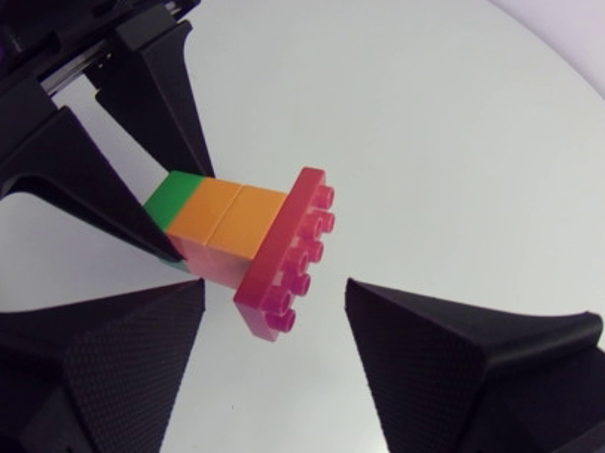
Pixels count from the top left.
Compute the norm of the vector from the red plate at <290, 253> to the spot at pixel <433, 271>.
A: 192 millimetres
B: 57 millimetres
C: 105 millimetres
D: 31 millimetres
A

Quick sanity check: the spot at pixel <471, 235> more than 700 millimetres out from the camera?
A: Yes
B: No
B

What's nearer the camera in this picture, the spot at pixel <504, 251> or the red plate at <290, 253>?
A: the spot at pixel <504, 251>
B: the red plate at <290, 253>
B

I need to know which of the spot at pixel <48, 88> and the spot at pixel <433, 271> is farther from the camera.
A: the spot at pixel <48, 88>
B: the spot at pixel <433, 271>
B

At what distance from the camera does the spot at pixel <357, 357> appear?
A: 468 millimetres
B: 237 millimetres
B

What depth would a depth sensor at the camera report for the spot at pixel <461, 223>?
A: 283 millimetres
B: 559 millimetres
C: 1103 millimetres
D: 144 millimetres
A

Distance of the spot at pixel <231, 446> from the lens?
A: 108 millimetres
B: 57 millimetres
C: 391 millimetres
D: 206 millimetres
D

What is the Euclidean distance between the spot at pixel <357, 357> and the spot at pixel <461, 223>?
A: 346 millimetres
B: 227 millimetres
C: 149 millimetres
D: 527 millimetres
C

